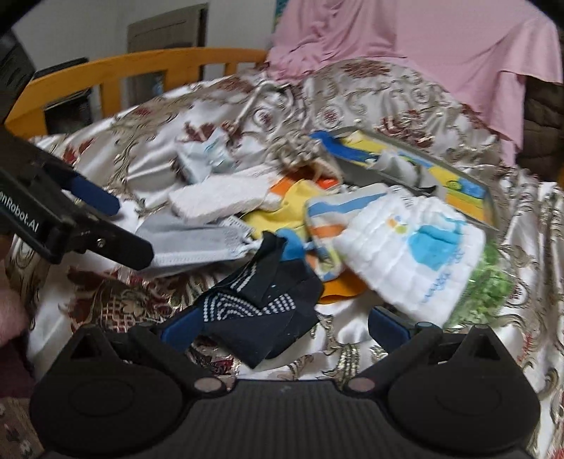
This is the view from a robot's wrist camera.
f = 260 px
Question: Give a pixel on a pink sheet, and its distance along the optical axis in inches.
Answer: <441, 46>, 26.5 in

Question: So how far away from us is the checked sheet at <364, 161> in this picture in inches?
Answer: I can't answer that: there isn't a checked sheet in the photo.

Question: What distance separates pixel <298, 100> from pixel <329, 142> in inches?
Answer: Close to 8.2 in.

